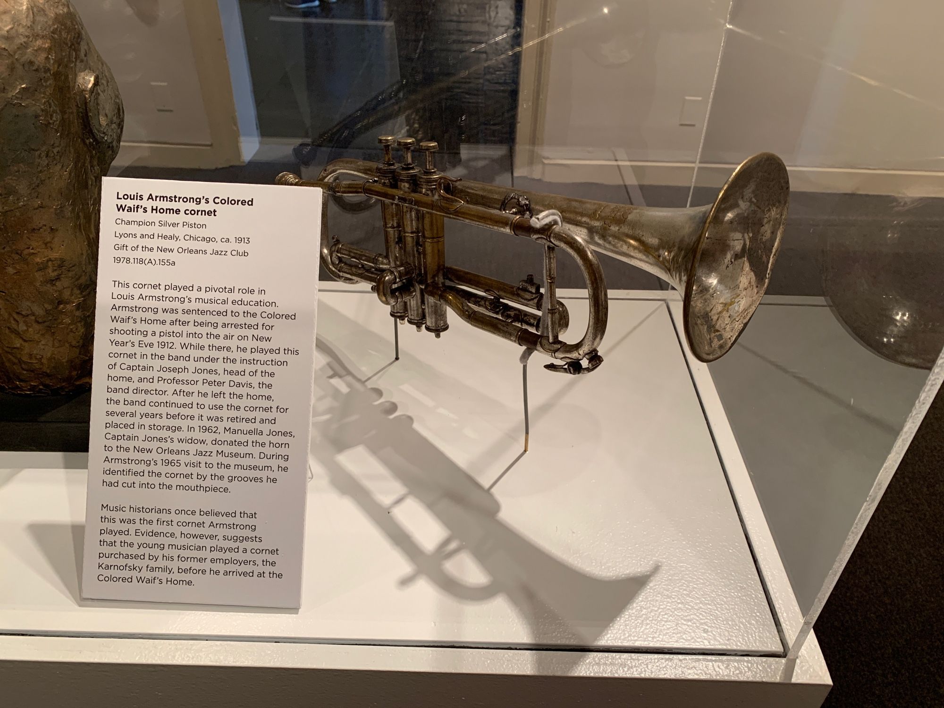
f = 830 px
distance camera to the museum label card (centimeters) = 39
distance camera to the metal support rod near (525, 391) (centimeters) = 52
distance camera to the surface at (565, 165) (centimeters) = 68
distance camera to the surface at (620, 539) (centimeters) = 48
distance camera to the surface at (701, 424) (centimeters) = 57
distance camera to the surface at (548, 55) (centimeters) = 63
